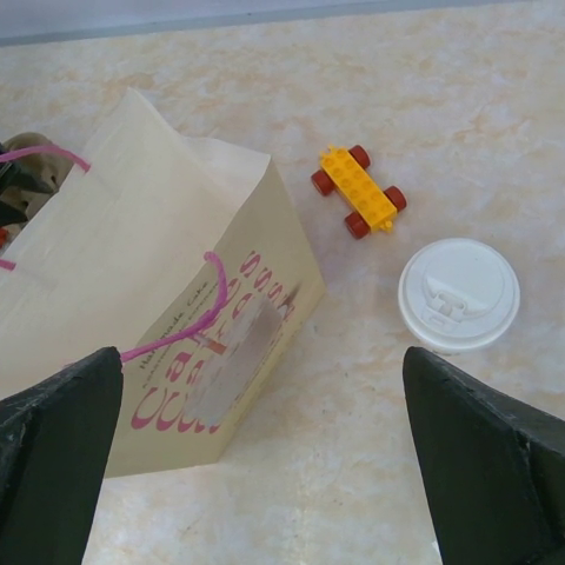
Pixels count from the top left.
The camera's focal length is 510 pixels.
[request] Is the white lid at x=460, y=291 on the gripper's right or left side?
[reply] Right, no doubt.
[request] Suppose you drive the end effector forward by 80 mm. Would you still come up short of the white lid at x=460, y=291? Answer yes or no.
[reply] yes
